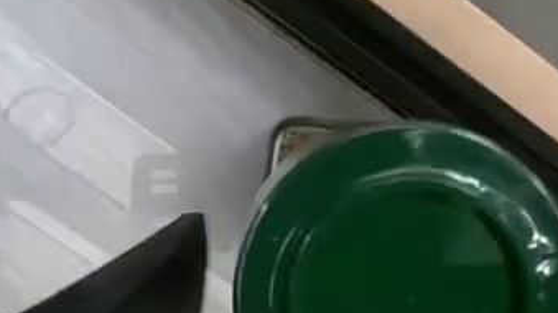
Input: Range to the green lid?
A) 0.309 metres B) 0.068 metres C) 0.145 metres
Output: B
Input: side-to-side offset of the green lid from fingertips
Output: Right: 0.004 metres.
